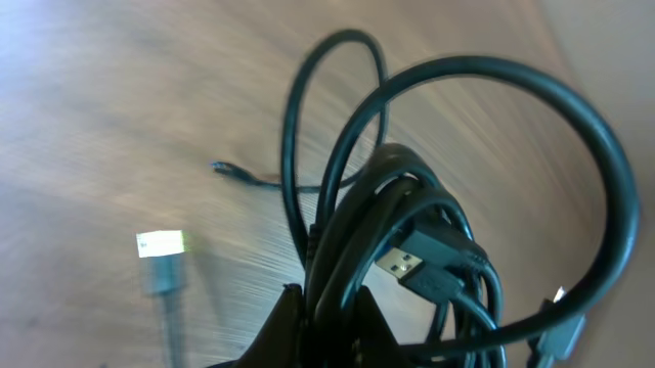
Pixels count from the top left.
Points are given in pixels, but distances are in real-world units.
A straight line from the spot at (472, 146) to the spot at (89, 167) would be 36.5 cm long.
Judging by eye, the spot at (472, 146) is 38.5 cm from the camera.
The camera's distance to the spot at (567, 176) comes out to 53.1 cm.
